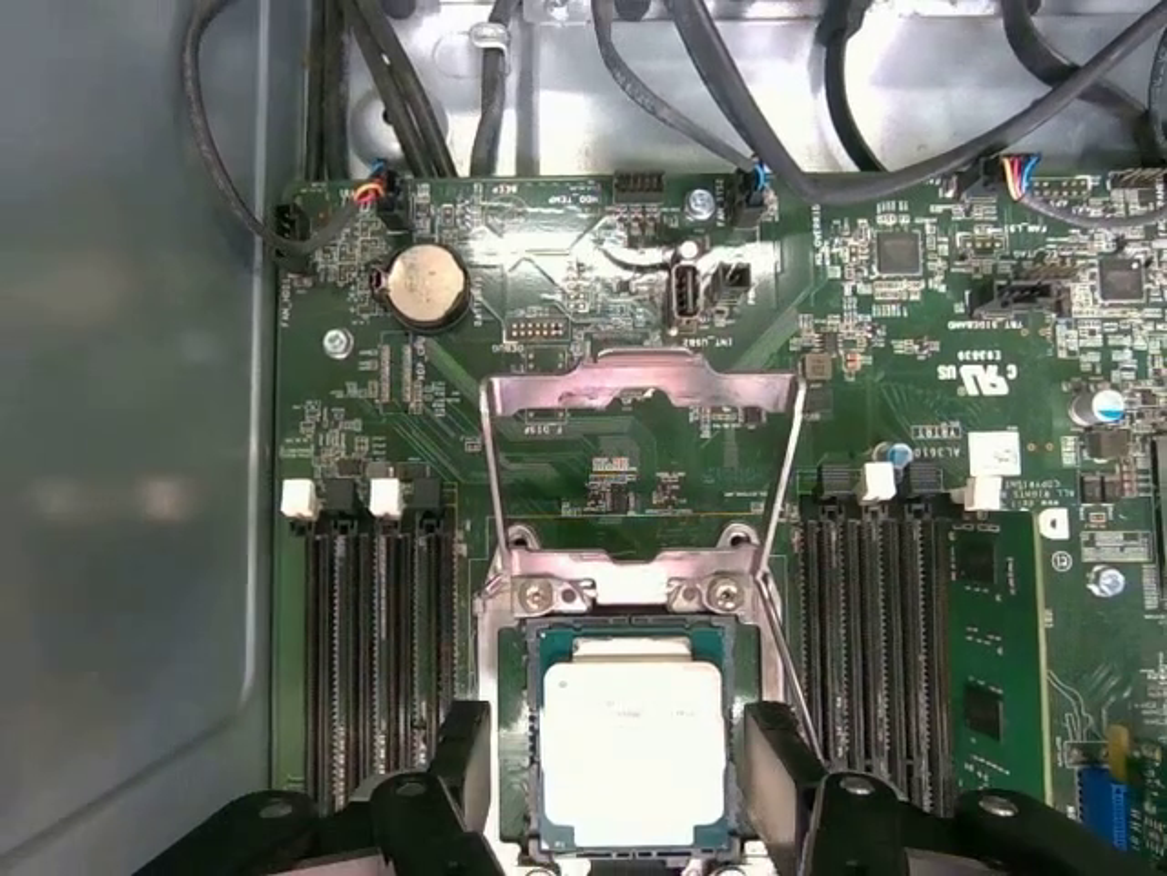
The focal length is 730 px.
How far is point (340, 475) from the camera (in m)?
0.184
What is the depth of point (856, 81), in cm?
20.5
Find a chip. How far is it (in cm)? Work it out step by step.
Location: (898, 247)
Endpoints: (876, 253), (921, 253)
Apparent size = 921 - 876 = 45 px
Real size ≈ 1.2 cm
Distance = focal length * real size / apparent size = 730 * 1.2 / 45 = 19.5 cm
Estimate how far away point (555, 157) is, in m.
0.205
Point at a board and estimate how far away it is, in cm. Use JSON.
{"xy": [872, 300], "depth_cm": 18.7}
